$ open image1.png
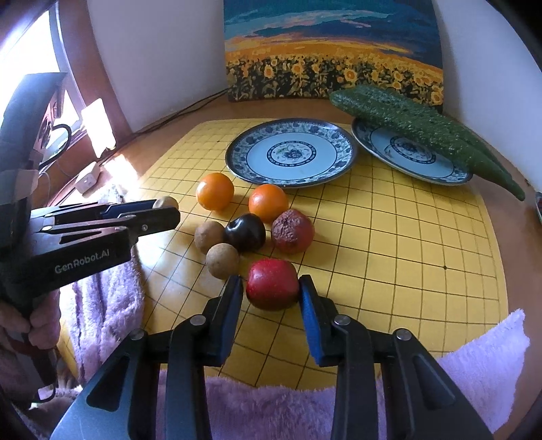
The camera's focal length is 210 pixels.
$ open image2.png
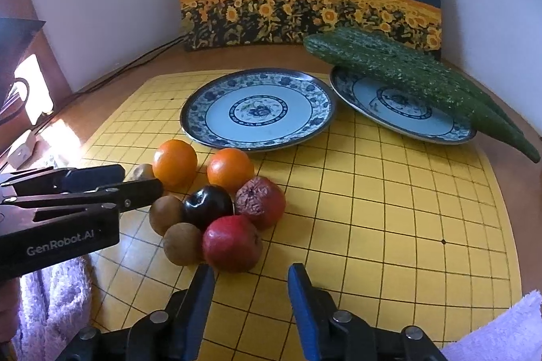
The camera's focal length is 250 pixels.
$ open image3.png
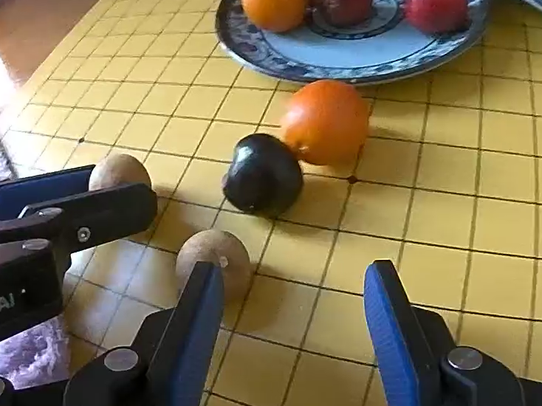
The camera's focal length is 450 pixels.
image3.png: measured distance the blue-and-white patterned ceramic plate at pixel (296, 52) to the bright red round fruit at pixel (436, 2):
3 inches
